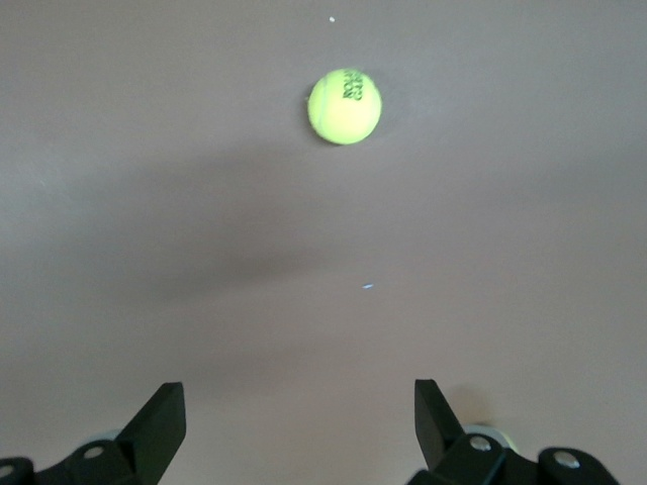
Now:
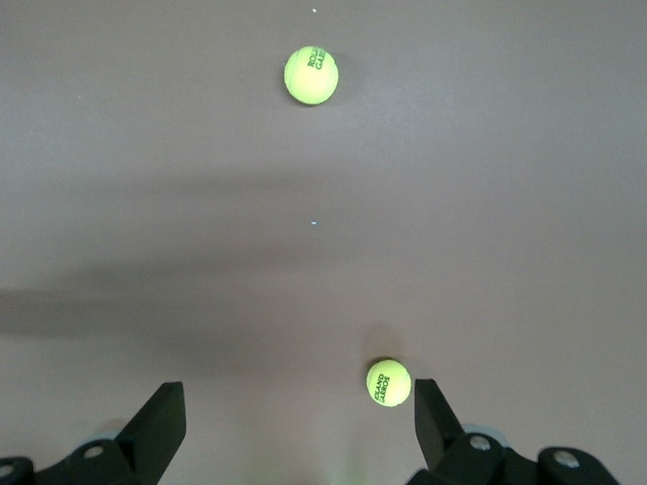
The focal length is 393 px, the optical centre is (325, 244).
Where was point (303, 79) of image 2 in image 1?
[339, 116]
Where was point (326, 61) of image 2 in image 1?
[365, 87]
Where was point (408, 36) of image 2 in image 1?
[459, 34]
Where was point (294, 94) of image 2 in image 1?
[326, 135]
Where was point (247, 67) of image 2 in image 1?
[255, 108]
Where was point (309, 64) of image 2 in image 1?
[345, 95]
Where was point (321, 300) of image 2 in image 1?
[389, 373]
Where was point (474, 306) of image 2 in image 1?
[574, 347]
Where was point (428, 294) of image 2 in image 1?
[516, 344]
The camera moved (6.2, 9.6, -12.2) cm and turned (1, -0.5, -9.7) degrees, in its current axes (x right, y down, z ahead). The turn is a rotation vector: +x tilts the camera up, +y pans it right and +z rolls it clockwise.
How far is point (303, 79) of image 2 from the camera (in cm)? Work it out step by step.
Match in image 1: (339, 116)
Lens distortion: small
Corrected for the turn = (339, 116) rotated by (-1, 0.5, 9.7) degrees = (363, 128)
Parallax in x = 363 - 303 = 60 px
Pixels from centre = 363 - 325 = 38 px
Depth = (focal length · move right - pixels from centre · move ahead) / parallax = (393 · 6.2 - 38 · (-12.2)) / 60 = (2436.6 - (-463.6)) / 60 = 2900.2 / 60 = 48.3 cm
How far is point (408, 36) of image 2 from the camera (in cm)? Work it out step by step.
Match in image 1: (459, 34)
Lens distortion: small
Corrected for the turn = (459, 34) rotated by (-1, 0.5, 9.7) degrees = (494, 68)
Parallax in x = 494 - 408 = 86 px
Pixels from centre = 494 - 325 = 169 px
Depth = (focal length · move right - pixels from centre · move ahead) / parallax = (393 · 6.2 - 169 · (-12.2)) / 86 = (2436.6 - (-2061.8)) / 86 = 4498.4 / 86 = 52.3 cm
